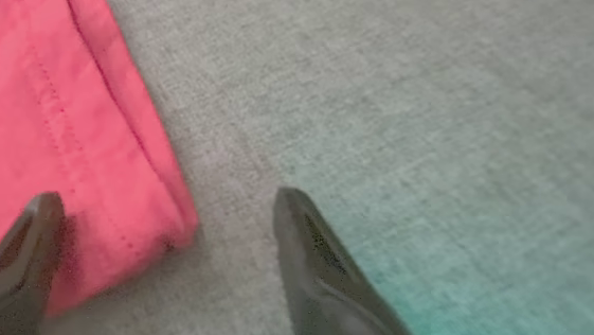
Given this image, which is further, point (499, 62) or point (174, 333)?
point (499, 62)

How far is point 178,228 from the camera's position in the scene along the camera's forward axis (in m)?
0.10

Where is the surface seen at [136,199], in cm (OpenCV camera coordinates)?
(-3.2, 0.7, 10.3)

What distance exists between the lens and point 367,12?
0.14 m

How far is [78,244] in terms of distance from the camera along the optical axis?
0.10 metres

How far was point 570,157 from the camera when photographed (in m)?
0.11

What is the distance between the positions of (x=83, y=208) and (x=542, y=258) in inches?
3.38

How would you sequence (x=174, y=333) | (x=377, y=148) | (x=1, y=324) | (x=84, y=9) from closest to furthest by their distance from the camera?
1. (x=1, y=324)
2. (x=174, y=333)
3. (x=377, y=148)
4. (x=84, y=9)

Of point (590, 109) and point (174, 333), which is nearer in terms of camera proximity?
point (174, 333)

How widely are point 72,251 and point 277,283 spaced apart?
0.04m

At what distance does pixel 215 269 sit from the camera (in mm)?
100

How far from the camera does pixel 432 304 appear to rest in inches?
3.85

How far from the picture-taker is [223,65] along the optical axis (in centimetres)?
13.2

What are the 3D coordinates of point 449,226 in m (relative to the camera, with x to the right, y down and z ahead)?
(0.027, 0.011, 0.106)

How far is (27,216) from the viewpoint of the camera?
3.58 inches

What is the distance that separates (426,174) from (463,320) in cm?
2.9

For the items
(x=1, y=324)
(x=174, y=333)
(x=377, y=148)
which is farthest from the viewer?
(x=377, y=148)

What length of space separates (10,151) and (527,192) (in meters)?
0.11

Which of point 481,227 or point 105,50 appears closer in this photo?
point 481,227

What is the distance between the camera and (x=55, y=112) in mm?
117

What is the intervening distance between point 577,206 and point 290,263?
0.05 metres

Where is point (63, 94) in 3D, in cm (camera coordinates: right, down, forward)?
(-5.7, -1.8, 12.0)

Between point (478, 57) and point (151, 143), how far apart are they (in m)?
0.07
